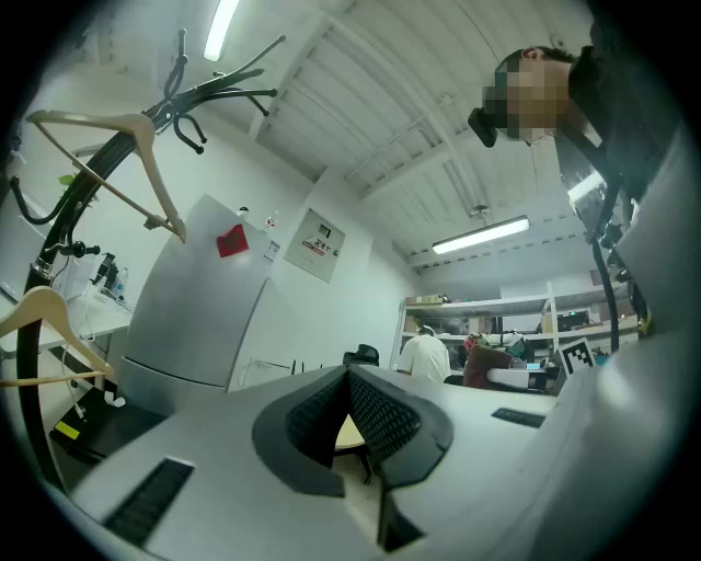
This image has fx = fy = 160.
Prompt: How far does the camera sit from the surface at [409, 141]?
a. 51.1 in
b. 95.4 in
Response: a. 51.1 in

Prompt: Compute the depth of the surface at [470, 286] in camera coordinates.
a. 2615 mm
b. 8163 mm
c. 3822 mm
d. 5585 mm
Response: a. 2615 mm

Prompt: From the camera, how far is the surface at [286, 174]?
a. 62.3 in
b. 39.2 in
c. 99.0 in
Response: a. 62.3 in

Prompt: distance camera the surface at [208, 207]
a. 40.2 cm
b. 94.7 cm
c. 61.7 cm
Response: c. 61.7 cm

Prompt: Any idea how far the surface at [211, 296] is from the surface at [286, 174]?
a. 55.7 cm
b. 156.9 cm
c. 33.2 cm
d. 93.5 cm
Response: b. 156.9 cm

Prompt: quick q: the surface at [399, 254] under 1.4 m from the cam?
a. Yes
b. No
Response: b. No

